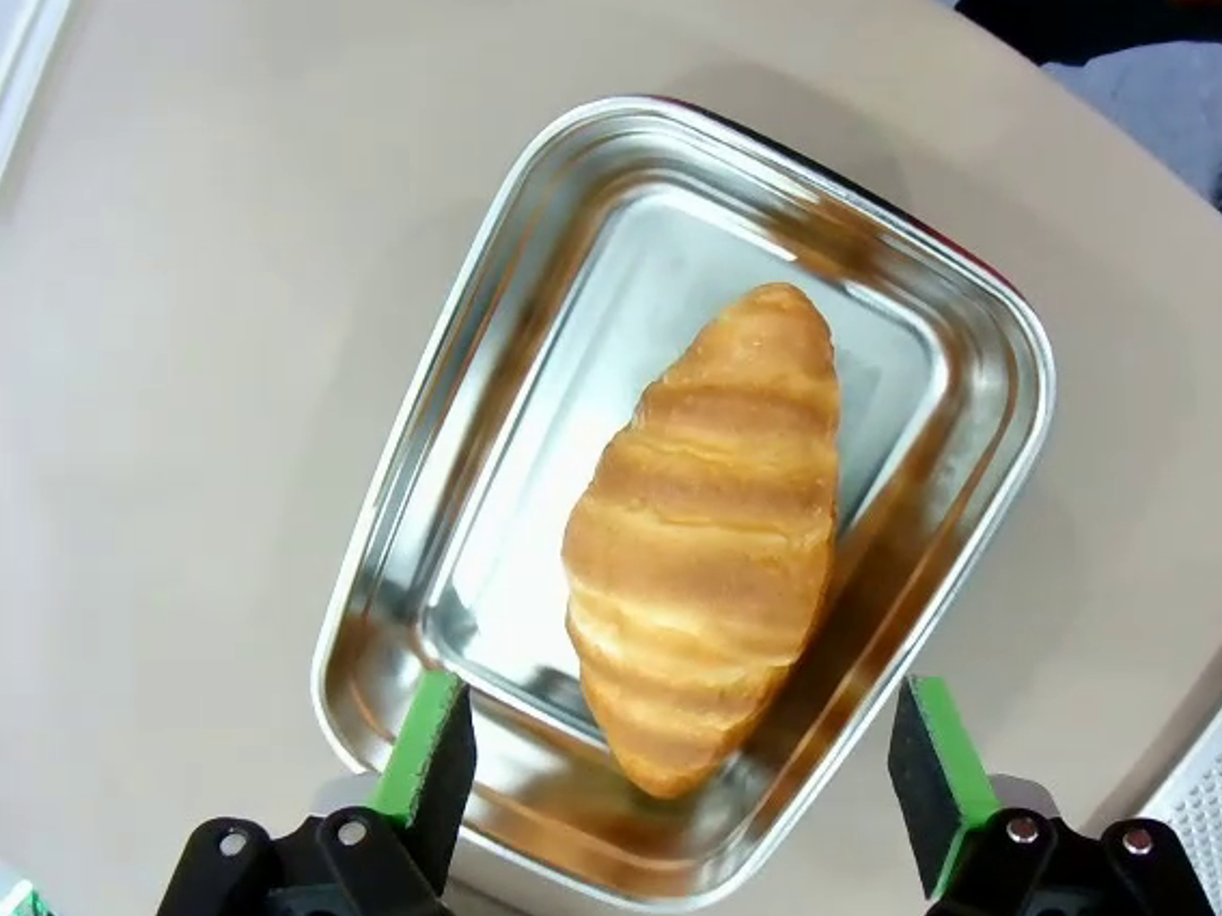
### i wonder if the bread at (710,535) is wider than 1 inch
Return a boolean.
True

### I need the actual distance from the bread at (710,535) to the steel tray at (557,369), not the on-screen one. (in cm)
In the real scene, the bread at (710,535) and the steel tray at (557,369) are separated by 6.7 centimeters, point to point.

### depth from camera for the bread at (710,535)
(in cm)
Relative to the camera, the bread at (710,535) sits at a depth of 17.8 centimeters.

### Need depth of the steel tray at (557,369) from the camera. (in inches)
The steel tray at (557,369) has a depth from the camera of 8.3 inches.

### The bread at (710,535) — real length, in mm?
The estimate for the length of the bread at (710,535) is 121 millimeters.

